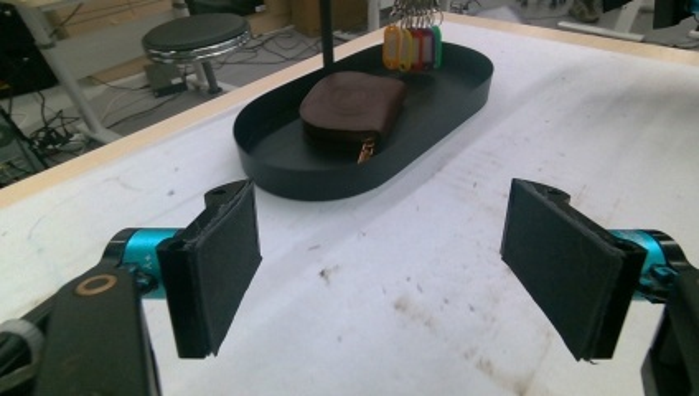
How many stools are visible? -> Just one
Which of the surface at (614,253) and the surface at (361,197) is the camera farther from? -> surface at (361,197)
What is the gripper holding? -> The gripper is open and isn't holding anything.
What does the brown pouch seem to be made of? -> Leather
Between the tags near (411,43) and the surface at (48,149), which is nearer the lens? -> tags near (411,43)
